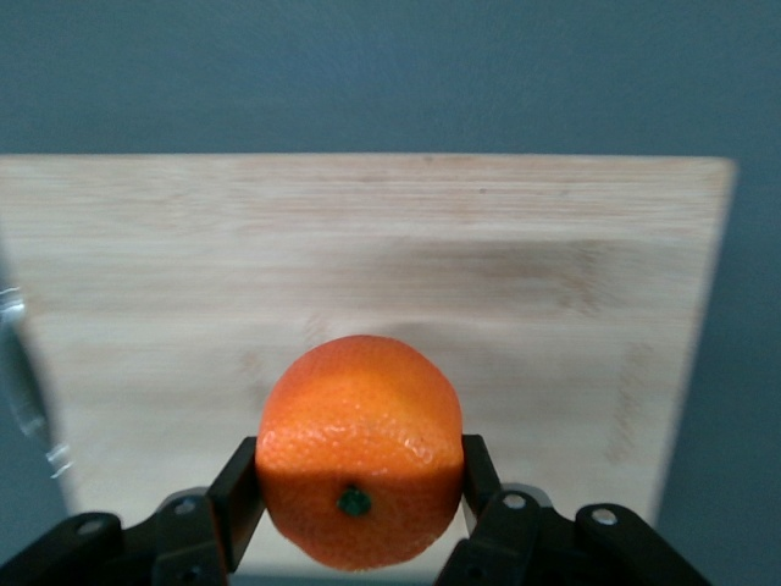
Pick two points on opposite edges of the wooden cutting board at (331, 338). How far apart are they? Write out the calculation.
True size ≈ 32.7 cm
Edge pixels: (34, 340), (695, 336)
Size in pixels = √((695 - 34)² + (340 - 336)²) = 661 px
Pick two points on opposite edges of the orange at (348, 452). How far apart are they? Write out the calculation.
True size ≈ 5.9 cm
Edge pixels: (256, 452), (461, 452)
Size in pixels = 461 - 256 = 205 px
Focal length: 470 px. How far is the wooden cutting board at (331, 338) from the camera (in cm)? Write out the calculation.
Distance = focal length × true size / size in pixels = 470 × 32.7 / 661 = 23.3 cm
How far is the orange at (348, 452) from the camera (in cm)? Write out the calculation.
Distance = focal length × true size / size in pixels = 470 × 5.9 / 205 = 13.5 cm
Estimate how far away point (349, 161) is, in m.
0.204
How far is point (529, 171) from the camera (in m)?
0.201
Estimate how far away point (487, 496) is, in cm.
12.0
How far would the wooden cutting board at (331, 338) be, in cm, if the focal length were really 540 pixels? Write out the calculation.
Distance = focal length × true size / size in pixels = 540 × 32.7 / 661 = 26.7 cm
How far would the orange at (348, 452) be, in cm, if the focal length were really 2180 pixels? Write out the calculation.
Distance = focal length × true size / size in pixels = 2180 × 5.9 / 205 = 62.7 cm
